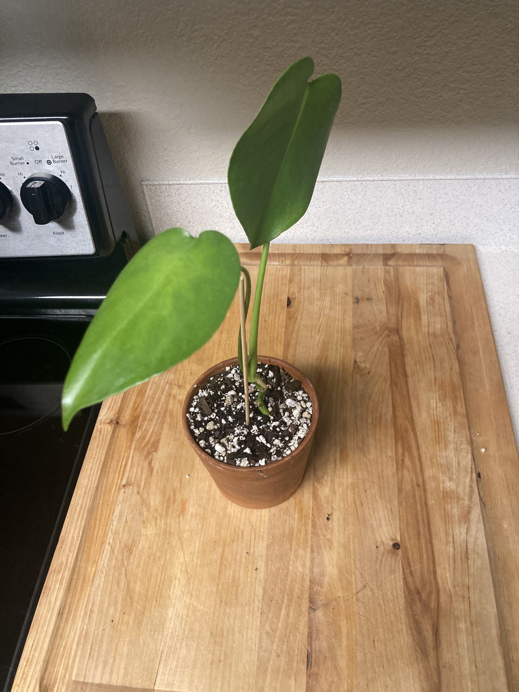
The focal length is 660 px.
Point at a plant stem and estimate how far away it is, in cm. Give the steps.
Position in the image: (257, 318)
Edge pixels: (250, 381), (265, 243)
Size in the image = √((265 - 250)² + (381 - 243)²) = 139 px
Real size ≈ 11.0 cm
Distance from the camera = focal length · real size / size in the image = 660 · 11.0 / 139 = 52.2 cm
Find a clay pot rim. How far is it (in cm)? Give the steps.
Position in the image: (233, 363)
Edge pixels: (182, 425), (318, 403)
Size in the image = √((318 - 182)² + (425 - 403)²) = 138 px
Real size ≈ 12.1 cm
Distance from the camera = focal length · real size / size in the image = 660 · 12.1 / 138 = 57.9 cm
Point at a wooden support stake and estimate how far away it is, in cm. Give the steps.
Position in the image: (243, 347)
Edge pixels: (241, 275), (248, 426)
Size in the image = √((248 - 241)² + (426 - 275)²) = 151 px
Real size ≈ 11.5 cm
Distance from the camera = focal length · real size / size in the image = 660 · 11.5 / 151 = 50.3 cm
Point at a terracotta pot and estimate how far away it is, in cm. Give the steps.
Position in the image: (268, 475)
Edge pixels: (236, 358), (264, 506)
Size in the image = √((264 - 236)² + (506 - 358)²) = 151 px
Real size ≈ 12.8 cm
Distance from the camera = focal length · real size / size in the image = 660 · 12.8 / 151 = 55.9 cm
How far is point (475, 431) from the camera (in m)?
0.643
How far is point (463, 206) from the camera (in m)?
0.798
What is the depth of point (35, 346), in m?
0.749
